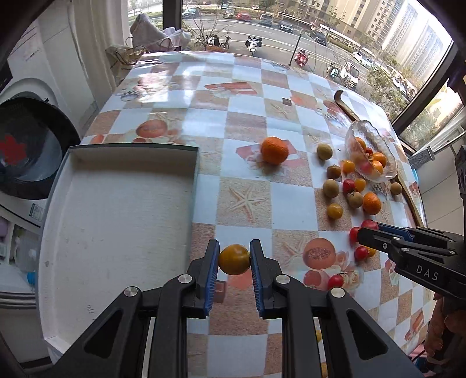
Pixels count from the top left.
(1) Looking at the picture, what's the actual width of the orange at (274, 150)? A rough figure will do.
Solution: 0.04 meters
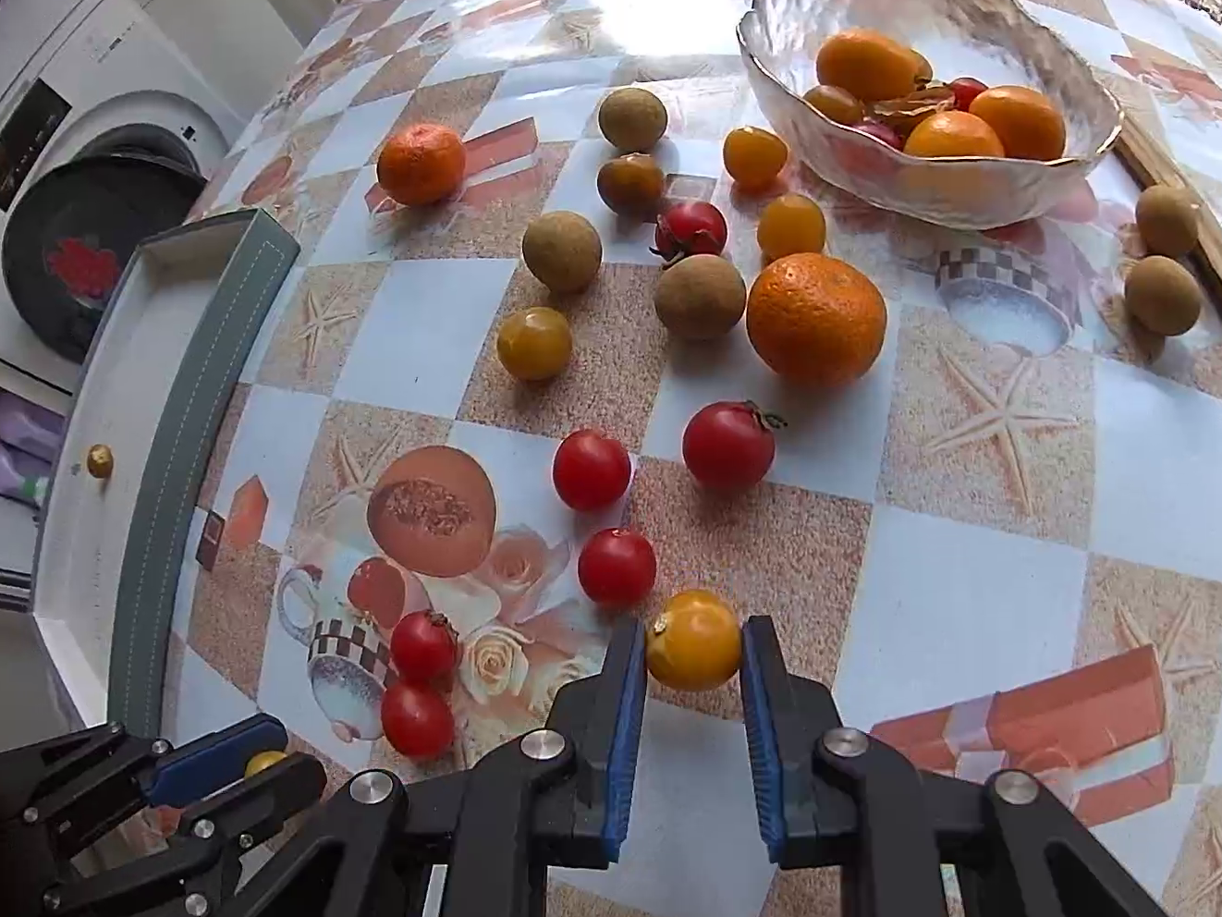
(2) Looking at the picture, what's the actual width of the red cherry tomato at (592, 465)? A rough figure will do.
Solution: 0.02 meters
